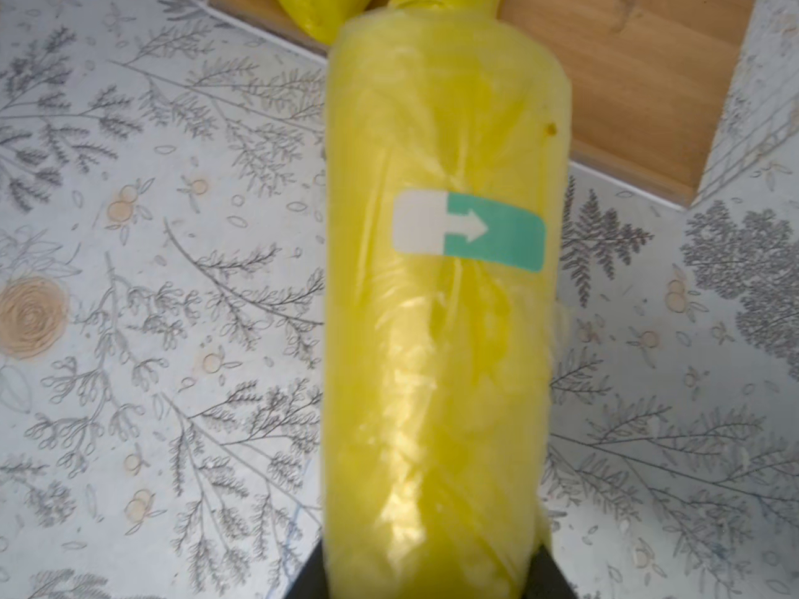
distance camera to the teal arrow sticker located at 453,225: 6.8 cm
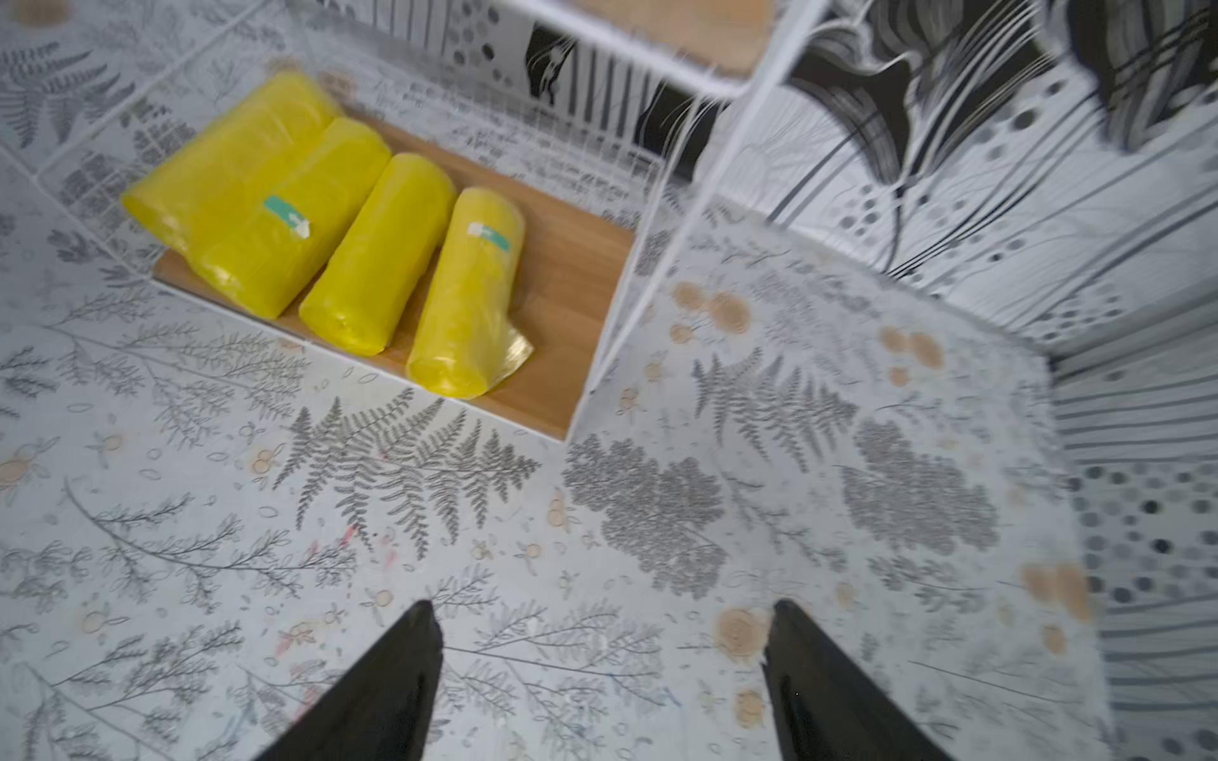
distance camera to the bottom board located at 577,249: 35.5 cm
